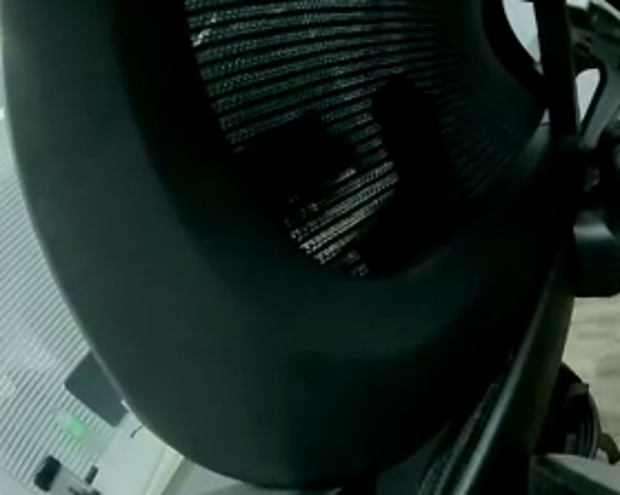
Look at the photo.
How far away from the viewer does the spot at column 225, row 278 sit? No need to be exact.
8 centimeters
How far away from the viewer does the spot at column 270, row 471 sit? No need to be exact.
8 centimeters
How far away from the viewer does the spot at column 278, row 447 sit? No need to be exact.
8 centimeters
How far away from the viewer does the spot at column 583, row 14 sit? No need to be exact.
19 centimeters
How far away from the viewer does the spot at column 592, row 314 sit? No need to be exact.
96 centimeters
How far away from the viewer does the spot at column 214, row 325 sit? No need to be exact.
8 centimeters
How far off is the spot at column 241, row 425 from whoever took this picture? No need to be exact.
8 centimeters
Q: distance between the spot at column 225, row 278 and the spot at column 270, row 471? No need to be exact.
5 centimeters
